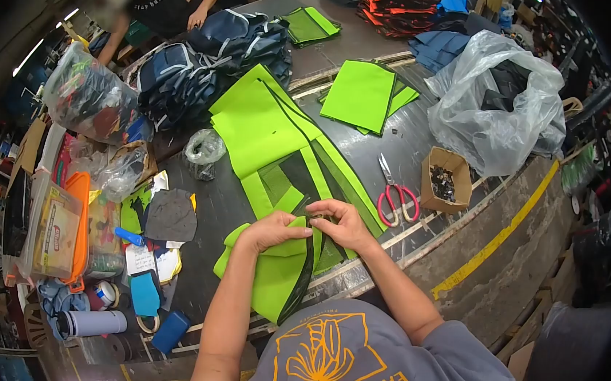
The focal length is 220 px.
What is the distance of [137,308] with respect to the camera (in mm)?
445

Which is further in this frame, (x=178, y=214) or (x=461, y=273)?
(x=461, y=273)

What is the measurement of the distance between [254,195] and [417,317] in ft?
1.506

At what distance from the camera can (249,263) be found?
40.7cm

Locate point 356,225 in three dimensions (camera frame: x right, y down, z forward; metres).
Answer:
(0.101, 0.069, 0.428)

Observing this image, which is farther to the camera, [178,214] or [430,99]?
[430,99]

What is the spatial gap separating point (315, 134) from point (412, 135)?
0.967 feet

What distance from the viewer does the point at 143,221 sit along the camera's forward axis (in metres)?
0.515

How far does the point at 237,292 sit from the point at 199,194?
324 mm

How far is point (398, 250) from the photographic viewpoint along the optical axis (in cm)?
48.6

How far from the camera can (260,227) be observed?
0.414 metres

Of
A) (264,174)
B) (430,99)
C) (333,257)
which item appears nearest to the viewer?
(333,257)

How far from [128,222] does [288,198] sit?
0.525 meters

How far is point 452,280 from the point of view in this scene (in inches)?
41.52

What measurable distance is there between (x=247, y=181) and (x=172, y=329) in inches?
17.69

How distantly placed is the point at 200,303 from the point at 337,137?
582 millimetres

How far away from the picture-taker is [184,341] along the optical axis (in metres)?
0.429

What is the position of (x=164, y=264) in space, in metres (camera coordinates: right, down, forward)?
(-0.388, 0.202, 0.502)

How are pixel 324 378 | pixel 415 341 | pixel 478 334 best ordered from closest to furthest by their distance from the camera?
pixel 324 378, pixel 415 341, pixel 478 334

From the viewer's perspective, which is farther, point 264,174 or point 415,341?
point 264,174

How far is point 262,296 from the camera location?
45.9 centimetres

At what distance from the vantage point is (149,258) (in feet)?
1.666

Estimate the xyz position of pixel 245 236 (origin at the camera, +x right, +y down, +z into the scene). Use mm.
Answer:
(-114, 87, 407)
